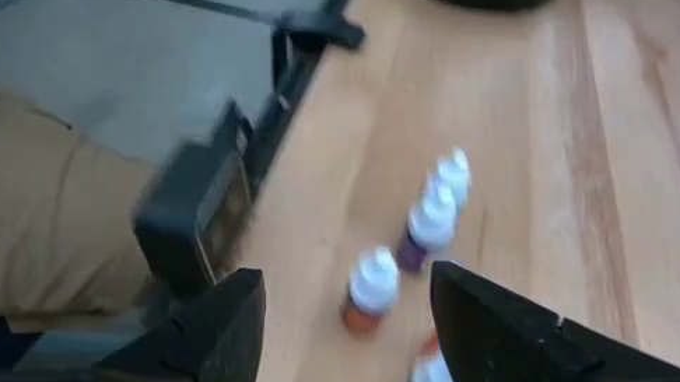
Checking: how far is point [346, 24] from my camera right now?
It's 12.7 inches away.
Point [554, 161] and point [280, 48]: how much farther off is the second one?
2.0 inches.
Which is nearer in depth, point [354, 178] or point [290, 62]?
It's point [354, 178].
